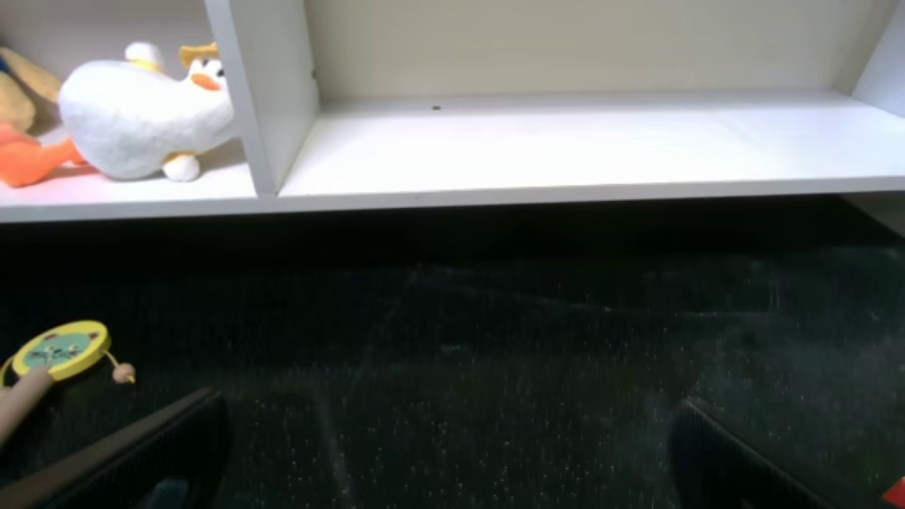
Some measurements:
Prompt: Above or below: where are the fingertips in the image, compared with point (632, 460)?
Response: The fingertips appear above point (632, 460) in the image.

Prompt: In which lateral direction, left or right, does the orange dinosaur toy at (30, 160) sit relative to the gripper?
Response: I'd say left.

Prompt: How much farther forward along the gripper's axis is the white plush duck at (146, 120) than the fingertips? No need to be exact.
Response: I'd say 217 mm.

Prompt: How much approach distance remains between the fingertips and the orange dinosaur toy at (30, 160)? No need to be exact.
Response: Approx. 219 mm.

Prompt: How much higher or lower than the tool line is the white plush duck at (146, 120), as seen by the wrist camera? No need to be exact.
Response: Offset is 14 mm up.

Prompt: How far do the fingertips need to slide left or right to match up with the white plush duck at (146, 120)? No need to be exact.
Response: Around 194 mm left.

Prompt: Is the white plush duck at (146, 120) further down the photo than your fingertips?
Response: No.

